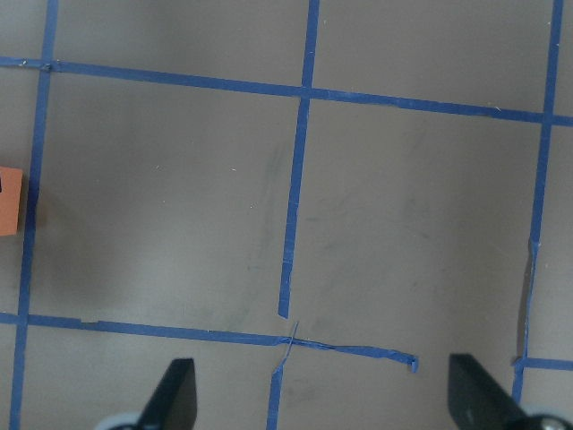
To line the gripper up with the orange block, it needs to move twenty-seven centimetres left.
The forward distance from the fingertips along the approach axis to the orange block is twenty-two centimetres.
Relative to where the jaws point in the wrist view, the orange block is seven centimetres up.
